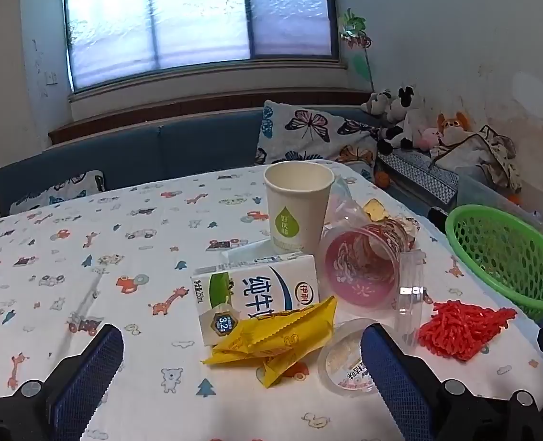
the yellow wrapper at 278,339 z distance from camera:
18.3 cm
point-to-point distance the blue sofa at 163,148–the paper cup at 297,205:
122.3 cm
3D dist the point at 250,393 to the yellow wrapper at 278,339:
6.7 cm
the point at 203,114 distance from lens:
146.3 cm
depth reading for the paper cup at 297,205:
25.4 cm
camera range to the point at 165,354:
24.0 cm
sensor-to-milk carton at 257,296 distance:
24.1 cm
